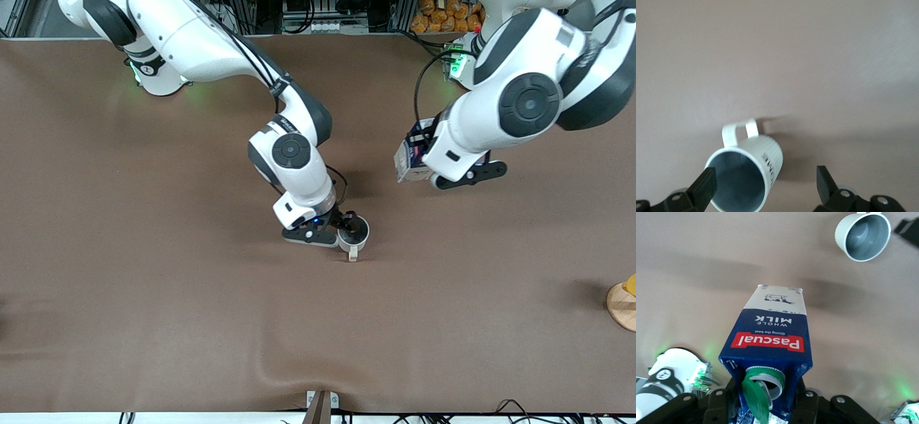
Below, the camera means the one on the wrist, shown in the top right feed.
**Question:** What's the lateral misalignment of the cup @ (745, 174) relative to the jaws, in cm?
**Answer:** left by 3.9 cm

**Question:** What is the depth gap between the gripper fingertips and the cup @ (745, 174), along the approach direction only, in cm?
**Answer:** 8.6 cm

